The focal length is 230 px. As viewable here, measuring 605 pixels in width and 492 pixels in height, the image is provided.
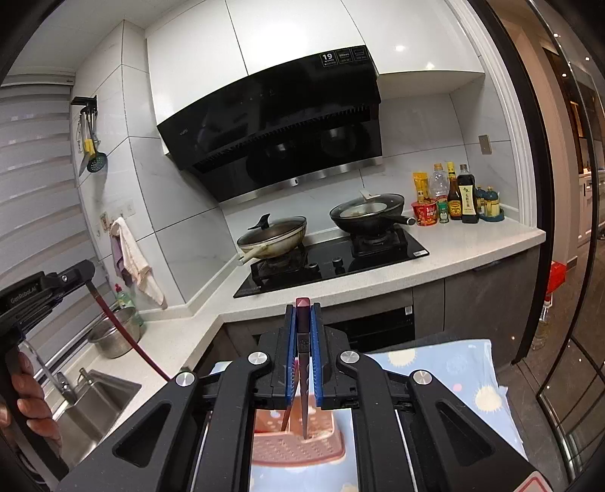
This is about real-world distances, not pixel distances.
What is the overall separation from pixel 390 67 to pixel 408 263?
2.360ft

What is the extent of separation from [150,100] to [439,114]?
1.46 meters

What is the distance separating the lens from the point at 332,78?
0.66 meters

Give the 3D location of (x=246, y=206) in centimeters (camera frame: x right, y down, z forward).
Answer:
(-31.9, -26.9, 126.4)

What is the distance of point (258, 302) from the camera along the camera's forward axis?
803 mm

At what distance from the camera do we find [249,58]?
0.64 m

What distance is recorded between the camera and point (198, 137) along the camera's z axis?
80.6cm

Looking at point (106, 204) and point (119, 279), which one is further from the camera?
point (119, 279)

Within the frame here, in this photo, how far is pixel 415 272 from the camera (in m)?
0.67

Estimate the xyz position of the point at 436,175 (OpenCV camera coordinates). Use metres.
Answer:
(0.678, -0.401, 1.011)

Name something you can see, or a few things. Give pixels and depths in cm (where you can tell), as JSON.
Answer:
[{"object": "blue patterned cloth", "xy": [454, 371], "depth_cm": 36.4}, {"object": "dark chopstick", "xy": [303, 379]}, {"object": "pink basket", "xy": [299, 449], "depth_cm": 25.9}]

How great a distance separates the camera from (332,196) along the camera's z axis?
119.4 cm

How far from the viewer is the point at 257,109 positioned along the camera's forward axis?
74.6cm

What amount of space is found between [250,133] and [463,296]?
39.37 inches

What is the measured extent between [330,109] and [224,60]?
0.48 meters

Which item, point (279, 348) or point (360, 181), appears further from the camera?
point (360, 181)

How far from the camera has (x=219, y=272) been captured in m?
1.10

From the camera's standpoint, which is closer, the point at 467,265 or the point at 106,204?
the point at 467,265
